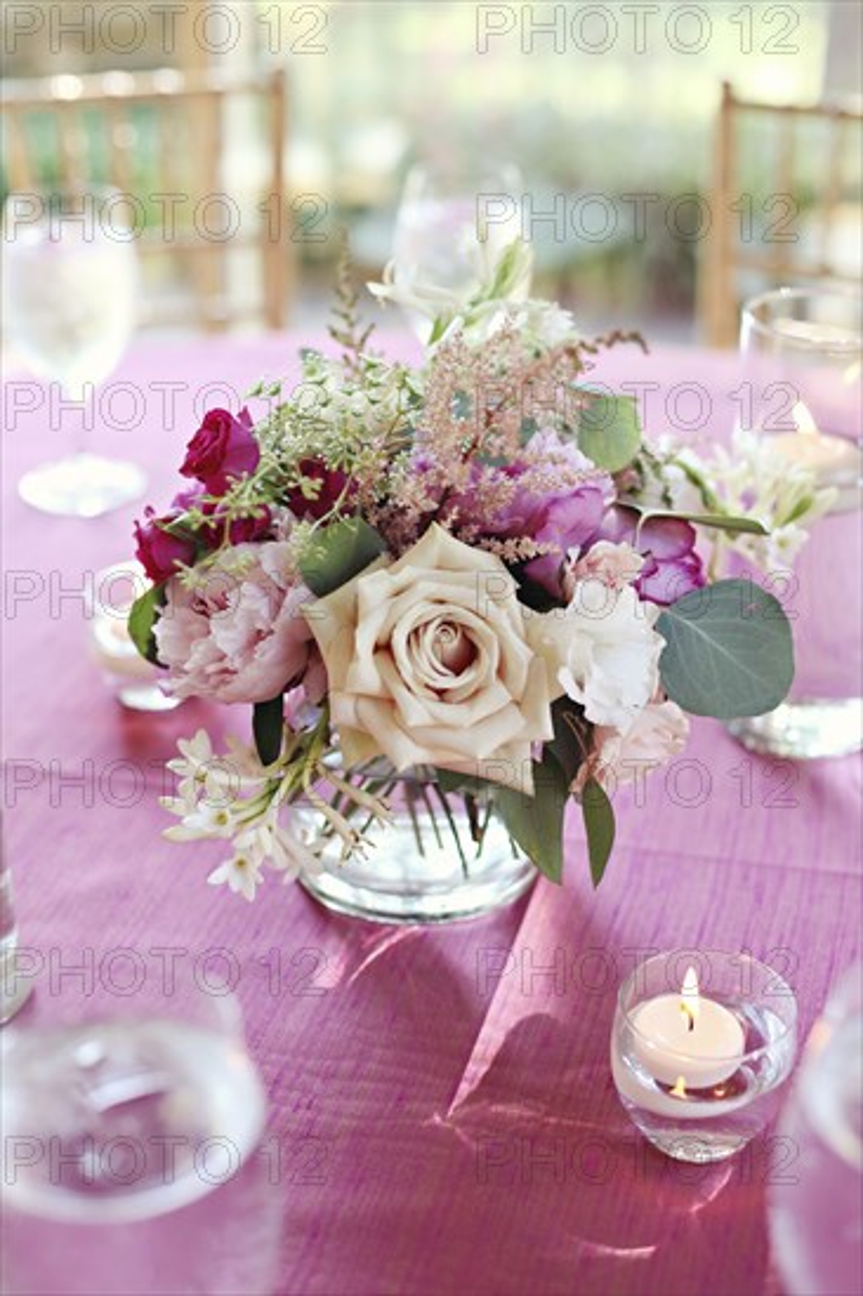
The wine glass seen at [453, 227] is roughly 0.066 m across.
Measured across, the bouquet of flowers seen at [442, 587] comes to 0.245 m.
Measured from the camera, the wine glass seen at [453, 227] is 1.669 m away.
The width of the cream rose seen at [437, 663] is 0.096 m.
